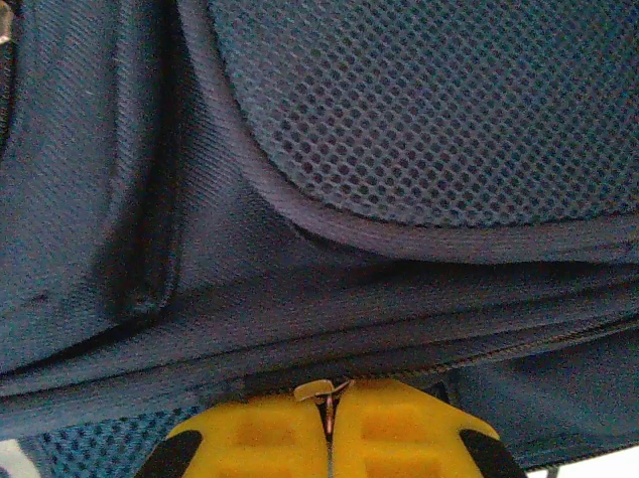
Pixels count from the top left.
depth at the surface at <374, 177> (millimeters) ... 68
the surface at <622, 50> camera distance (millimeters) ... 76
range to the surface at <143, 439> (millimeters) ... 79
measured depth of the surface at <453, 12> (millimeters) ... 75
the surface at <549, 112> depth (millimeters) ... 73
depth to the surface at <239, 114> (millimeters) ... 70
